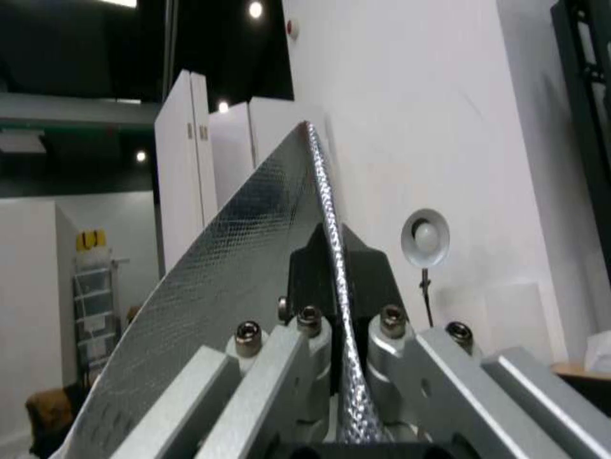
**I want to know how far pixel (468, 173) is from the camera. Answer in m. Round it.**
0.98 m

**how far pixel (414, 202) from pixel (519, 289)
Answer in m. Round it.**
0.45 m

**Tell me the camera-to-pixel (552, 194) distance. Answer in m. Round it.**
0.84 m

